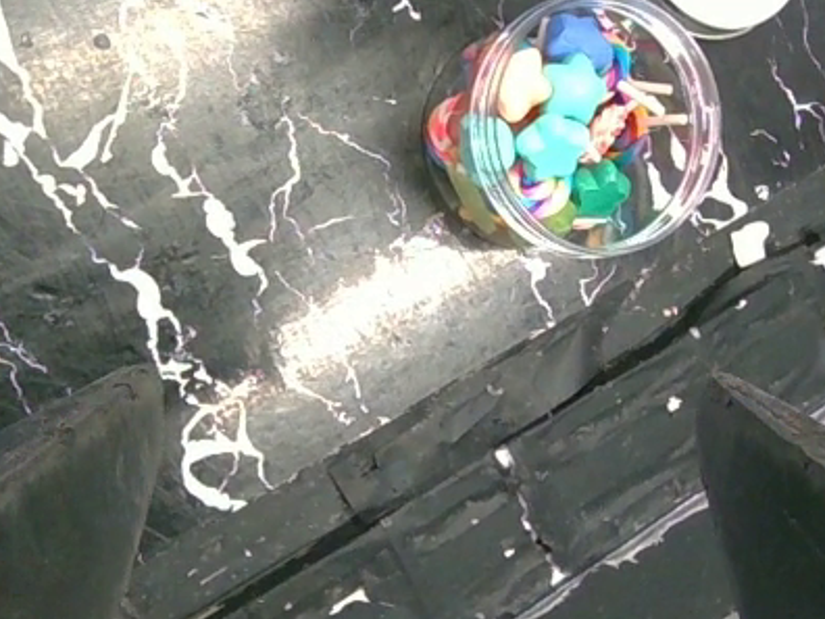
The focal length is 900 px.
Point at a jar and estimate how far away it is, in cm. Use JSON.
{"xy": [588, 209], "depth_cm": 31.5}
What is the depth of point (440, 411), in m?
0.339
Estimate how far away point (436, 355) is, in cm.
32.9
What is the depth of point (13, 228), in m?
0.278
